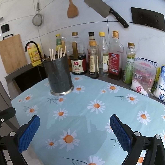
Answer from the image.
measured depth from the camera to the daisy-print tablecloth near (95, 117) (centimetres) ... 27
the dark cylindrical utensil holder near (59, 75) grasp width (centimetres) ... 10
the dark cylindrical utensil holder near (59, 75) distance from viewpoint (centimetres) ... 34
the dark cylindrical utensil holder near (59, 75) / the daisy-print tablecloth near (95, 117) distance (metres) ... 0.21
